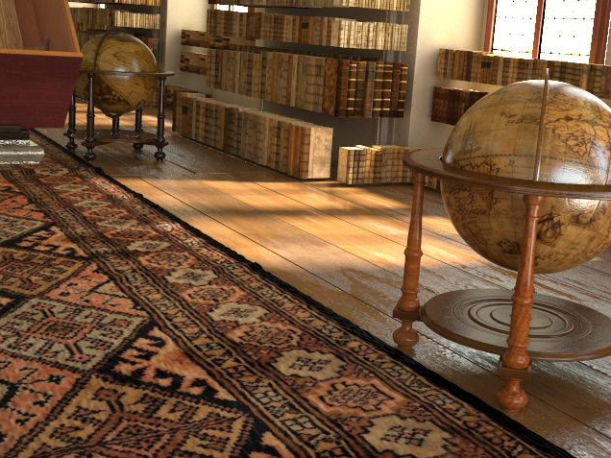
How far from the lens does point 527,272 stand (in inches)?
137

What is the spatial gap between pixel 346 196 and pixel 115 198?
2.21 m

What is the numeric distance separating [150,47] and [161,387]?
1297cm

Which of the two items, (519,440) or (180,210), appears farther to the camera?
(180,210)

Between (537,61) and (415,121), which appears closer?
(537,61)

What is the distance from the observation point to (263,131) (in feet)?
31.3

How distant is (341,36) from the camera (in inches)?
340

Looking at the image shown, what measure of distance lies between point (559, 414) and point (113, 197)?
4.75m

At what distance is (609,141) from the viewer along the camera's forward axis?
11.8 ft

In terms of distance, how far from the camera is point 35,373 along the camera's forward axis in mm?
3696

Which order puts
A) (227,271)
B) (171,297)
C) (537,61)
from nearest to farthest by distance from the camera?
(171,297) < (227,271) < (537,61)

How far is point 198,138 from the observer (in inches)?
444

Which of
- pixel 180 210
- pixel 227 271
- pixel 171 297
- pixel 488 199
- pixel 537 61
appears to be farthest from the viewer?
pixel 537 61

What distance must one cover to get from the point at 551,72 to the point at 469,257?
2.53 metres

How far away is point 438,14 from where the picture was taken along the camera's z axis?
30.0 ft

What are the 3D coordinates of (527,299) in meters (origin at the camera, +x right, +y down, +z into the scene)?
(0.92, 0.29, 3.50)

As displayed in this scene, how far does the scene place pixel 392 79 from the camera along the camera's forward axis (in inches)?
354

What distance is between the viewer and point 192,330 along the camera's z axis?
4.31 meters

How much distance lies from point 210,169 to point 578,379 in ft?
19.4

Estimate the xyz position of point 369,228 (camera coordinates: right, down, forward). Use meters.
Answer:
(0.52, -0.01, 6.94)

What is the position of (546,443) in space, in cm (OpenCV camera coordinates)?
(93, 83, 330)

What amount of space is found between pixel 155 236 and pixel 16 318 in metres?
1.87

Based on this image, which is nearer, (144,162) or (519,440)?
(519,440)
